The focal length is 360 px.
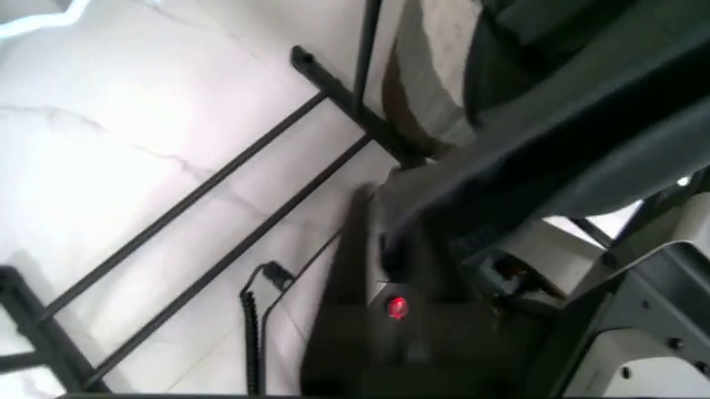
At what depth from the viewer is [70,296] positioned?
0.64m

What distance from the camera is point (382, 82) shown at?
2.622 feet

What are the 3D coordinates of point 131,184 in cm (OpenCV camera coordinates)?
(-44.2, -3.2, 71.4)

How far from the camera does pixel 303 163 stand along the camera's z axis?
759mm

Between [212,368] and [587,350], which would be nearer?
[587,350]

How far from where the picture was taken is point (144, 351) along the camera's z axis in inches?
24.82

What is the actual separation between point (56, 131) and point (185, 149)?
26.3cm

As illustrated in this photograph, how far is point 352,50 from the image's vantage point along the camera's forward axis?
0.85 meters

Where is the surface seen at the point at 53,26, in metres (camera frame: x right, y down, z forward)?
(-0.658, -0.385, 0.785)

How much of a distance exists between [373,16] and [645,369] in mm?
492

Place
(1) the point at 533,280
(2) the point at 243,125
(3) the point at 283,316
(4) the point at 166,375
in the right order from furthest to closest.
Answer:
(2) the point at 243,125, (4) the point at 166,375, (1) the point at 533,280, (3) the point at 283,316

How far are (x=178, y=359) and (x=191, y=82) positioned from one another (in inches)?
22.31

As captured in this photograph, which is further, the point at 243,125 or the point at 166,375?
the point at 243,125

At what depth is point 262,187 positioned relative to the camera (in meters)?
0.74

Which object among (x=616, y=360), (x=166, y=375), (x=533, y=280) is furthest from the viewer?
(x=166, y=375)

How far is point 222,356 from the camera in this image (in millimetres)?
641

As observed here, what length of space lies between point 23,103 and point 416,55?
79.8cm

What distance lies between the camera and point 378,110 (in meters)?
0.79

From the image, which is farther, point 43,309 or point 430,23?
point 43,309

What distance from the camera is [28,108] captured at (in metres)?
0.73

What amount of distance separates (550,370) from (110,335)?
2.278 feet

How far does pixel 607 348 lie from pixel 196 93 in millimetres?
819

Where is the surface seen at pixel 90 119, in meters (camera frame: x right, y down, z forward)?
(-0.548, -0.170, 0.744)
